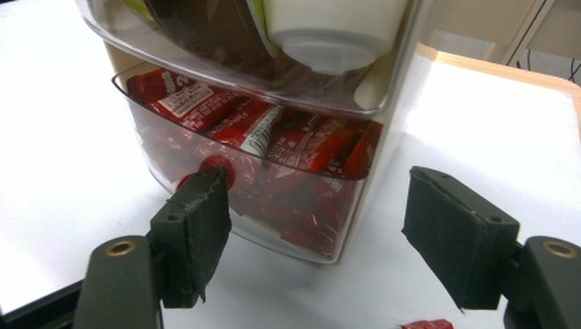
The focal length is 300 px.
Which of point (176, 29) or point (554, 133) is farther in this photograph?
point (554, 133)

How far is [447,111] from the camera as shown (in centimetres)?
27.3

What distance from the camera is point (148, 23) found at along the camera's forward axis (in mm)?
108

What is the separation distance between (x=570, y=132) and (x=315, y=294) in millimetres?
276

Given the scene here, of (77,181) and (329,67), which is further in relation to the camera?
(77,181)

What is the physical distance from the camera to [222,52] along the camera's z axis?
90 millimetres

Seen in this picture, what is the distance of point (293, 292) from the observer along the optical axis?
14.9 centimetres

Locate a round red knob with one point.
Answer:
(217,161)

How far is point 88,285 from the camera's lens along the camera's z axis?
54 millimetres

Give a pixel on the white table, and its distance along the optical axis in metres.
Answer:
(55,185), 0.190 metres

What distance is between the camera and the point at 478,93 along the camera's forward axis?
11.86 inches

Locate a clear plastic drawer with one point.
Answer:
(274, 206)

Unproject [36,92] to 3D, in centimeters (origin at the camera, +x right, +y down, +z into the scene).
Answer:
(-22.6, -6.4, 26.4)

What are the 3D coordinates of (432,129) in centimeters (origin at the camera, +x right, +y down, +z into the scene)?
(12.1, -3.0, 25.3)

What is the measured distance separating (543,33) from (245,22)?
1657mm

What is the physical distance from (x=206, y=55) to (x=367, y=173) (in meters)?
0.06

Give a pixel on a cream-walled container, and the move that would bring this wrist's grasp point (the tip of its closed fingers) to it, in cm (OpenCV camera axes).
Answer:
[384, 130], offset (1.8, -1.6, -2.9)

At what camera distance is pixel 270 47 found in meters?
0.09

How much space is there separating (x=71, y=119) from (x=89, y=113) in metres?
0.01

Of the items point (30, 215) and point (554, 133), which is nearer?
point (30, 215)

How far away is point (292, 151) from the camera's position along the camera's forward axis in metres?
0.12

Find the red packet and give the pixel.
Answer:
[426, 325]
